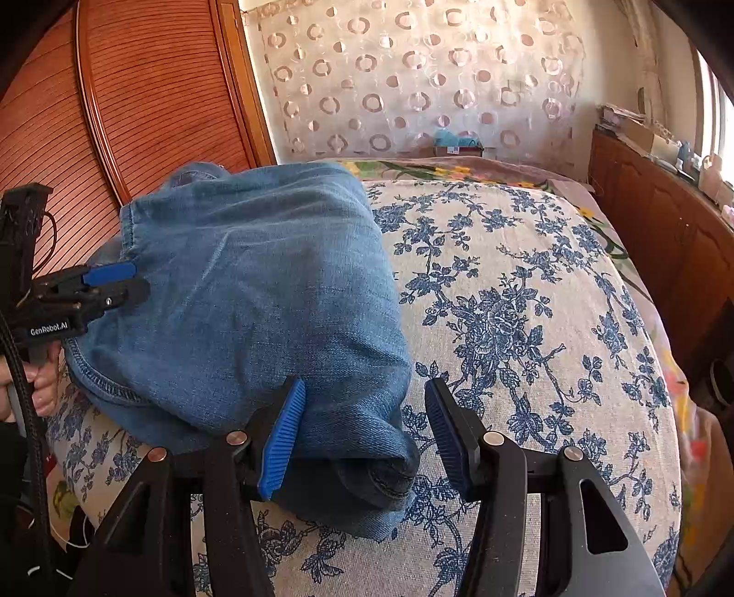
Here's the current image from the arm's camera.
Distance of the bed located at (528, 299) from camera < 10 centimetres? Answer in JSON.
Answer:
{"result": false}
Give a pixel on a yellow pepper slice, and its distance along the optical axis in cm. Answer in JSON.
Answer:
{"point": null, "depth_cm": null}
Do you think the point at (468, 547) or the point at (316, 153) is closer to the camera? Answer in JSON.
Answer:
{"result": "point at (468, 547)"}
